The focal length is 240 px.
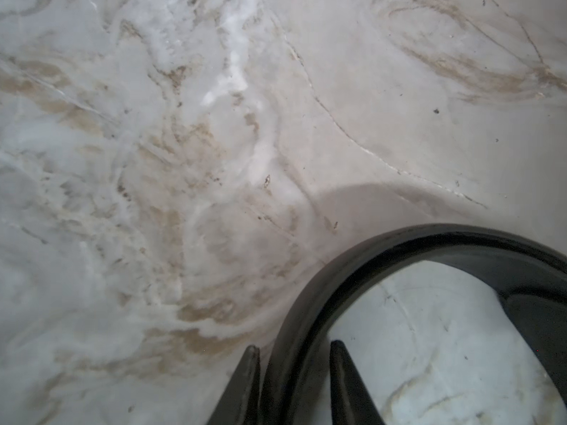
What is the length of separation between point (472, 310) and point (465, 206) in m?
0.05

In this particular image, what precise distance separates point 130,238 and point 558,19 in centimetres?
27.2

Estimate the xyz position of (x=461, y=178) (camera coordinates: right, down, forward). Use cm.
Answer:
(9.0, -1.6, 12.1)

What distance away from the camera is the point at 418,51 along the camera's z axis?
0.455 ft

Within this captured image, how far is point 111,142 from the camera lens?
11.3 cm

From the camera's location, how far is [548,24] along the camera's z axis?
15.1 centimetres

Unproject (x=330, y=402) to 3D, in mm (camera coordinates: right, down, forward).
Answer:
(18, 69, 91)

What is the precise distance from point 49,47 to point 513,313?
24.6 centimetres

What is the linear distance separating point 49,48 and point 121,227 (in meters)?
0.09

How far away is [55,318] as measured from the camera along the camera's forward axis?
0.09 metres

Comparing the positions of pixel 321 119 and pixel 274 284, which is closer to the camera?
pixel 274 284

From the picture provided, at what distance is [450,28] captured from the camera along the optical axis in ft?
0.47

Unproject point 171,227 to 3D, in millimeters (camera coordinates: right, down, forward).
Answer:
(-49, 6, 106)

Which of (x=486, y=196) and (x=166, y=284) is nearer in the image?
(x=166, y=284)

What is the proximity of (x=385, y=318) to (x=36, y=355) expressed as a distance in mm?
138

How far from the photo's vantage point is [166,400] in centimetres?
9.0

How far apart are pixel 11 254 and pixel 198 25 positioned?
0.428 ft

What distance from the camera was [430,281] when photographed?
0.11 metres

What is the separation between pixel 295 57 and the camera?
131 mm

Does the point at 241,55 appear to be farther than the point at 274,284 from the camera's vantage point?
Yes

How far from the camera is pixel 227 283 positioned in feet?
0.33
